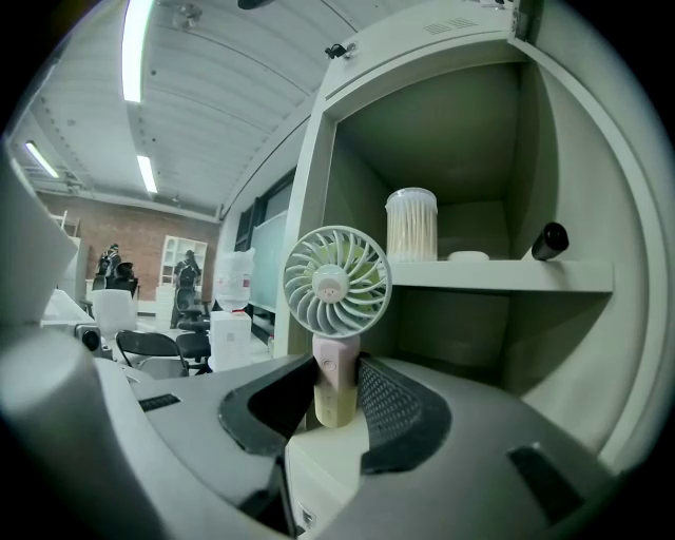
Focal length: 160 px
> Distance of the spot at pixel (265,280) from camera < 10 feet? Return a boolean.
true
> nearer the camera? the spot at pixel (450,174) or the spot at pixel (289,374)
spot at pixel (289,374)
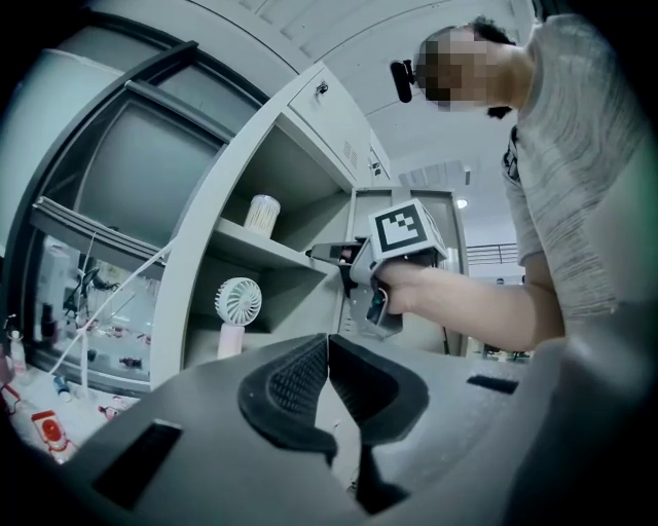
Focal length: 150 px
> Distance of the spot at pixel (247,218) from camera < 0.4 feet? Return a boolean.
false
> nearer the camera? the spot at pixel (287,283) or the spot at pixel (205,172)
spot at pixel (287,283)
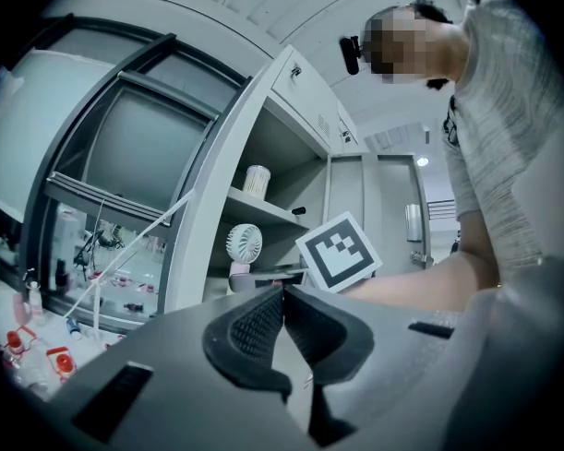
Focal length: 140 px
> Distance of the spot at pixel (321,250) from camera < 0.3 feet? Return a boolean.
false
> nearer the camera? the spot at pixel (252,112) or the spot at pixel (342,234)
spot at pixel (342,234)
